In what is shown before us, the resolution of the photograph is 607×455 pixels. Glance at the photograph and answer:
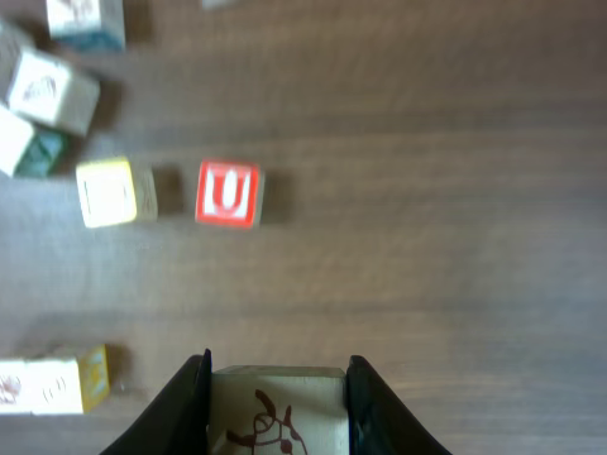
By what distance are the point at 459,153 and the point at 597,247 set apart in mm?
91

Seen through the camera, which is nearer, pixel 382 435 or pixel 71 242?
pixel 382 435

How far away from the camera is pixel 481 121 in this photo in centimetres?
23.2

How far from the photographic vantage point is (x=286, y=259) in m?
0.24

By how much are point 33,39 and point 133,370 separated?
20.8cm

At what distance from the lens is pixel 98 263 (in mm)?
239

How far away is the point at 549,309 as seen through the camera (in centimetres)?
23.5

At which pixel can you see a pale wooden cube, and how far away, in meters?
[273, 417], 0.082 meters

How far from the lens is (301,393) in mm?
83

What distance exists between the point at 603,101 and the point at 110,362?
1.042 ft

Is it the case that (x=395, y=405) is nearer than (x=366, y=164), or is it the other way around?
(x=395, y=405)

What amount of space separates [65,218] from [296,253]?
14.1 centimetres

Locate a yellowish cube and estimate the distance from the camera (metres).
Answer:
(115, 194), 0.206 metres

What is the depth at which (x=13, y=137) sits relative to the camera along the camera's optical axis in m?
0.21

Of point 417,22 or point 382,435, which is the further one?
point 417,22

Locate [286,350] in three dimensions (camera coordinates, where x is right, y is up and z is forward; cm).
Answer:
(-1.0, -7.2, 23.9)

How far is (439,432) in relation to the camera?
23.9 centimetres

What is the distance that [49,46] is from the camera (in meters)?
0.23

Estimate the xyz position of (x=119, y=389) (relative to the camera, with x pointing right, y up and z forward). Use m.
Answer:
(-0.112, -0.099, 0.242)
